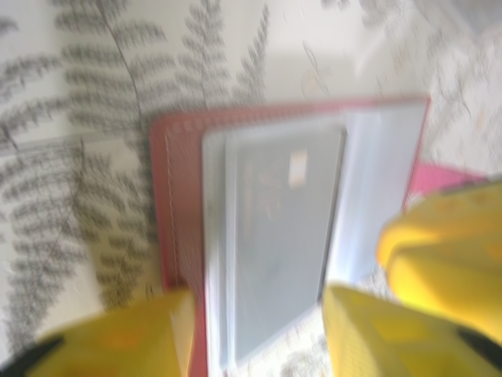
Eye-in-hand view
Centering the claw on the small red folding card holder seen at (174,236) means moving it 2.3 centimeters left and 2.5 centimeters up.
